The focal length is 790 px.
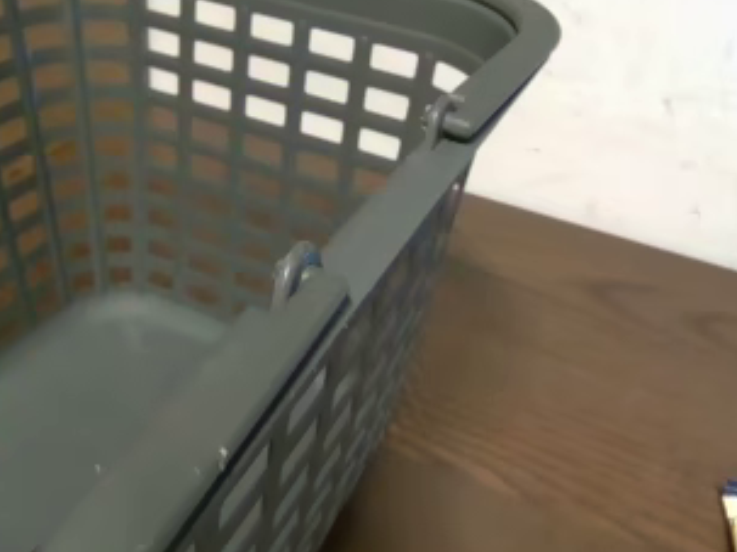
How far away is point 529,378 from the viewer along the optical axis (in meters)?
0.562

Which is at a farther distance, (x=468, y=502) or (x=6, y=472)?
(x=468, y=502)

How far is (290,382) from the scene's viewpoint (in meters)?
0.142

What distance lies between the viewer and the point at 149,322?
53.4cm

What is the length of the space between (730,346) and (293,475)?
1.581ft

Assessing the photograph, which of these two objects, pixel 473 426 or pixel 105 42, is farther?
pixel 473 426

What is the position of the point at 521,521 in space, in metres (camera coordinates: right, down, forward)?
(0.089, 0.143, 0.460)

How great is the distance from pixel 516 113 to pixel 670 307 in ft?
0.718

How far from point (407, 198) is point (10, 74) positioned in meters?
0.324

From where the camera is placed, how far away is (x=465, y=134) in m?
0.236

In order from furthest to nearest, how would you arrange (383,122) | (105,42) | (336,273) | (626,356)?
(626,356) → (105,42) → (383,122) → (336,273)

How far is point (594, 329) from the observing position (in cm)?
61.8

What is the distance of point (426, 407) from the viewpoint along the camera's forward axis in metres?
0.527

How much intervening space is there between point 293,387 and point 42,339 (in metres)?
0.409

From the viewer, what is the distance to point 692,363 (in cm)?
59.5

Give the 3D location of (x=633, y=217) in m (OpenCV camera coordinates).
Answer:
(0.243, -0.053, 0.730)

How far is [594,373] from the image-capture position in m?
0.574

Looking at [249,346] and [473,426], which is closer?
[249,346]

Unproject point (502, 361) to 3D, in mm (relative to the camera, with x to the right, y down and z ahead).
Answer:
(96, 61, 573)

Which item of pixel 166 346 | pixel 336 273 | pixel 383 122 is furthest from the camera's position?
pixel 166 346

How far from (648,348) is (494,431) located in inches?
6.49

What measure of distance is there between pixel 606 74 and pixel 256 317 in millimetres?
599

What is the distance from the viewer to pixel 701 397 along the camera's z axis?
565 millimetres
